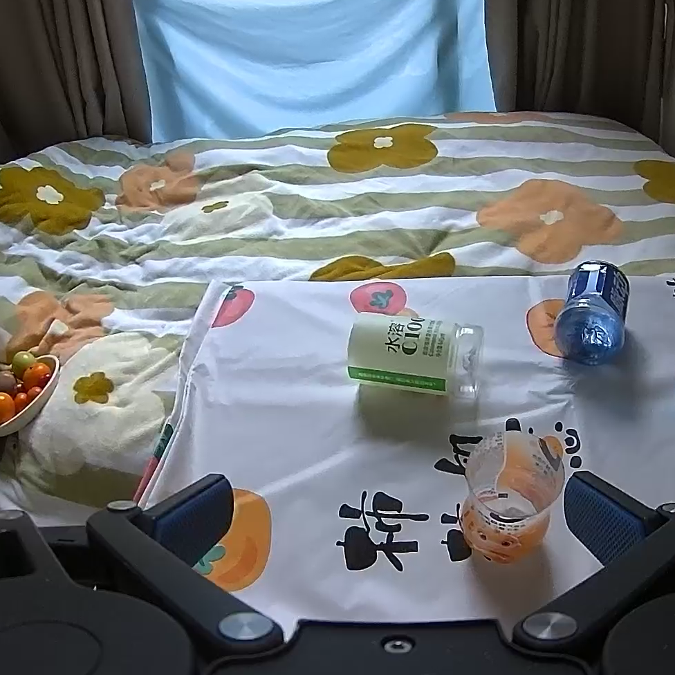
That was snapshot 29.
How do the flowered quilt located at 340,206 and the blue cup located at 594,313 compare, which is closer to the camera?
The blue cup
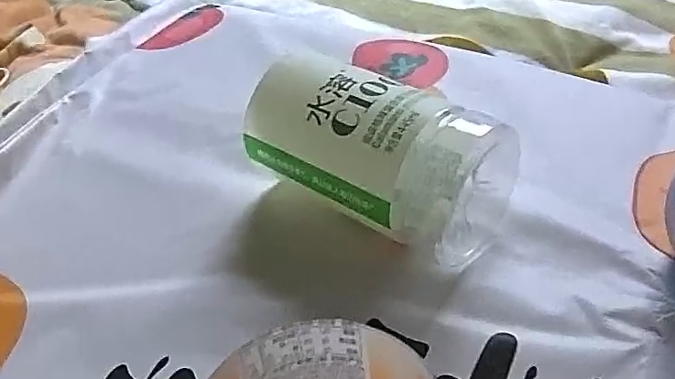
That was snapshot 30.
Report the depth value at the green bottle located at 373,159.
257 millimetres
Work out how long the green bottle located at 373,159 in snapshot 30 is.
120 millimetres
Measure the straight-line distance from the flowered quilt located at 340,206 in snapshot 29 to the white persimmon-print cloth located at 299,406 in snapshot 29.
684 millimetres
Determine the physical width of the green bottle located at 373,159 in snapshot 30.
58 millimetres
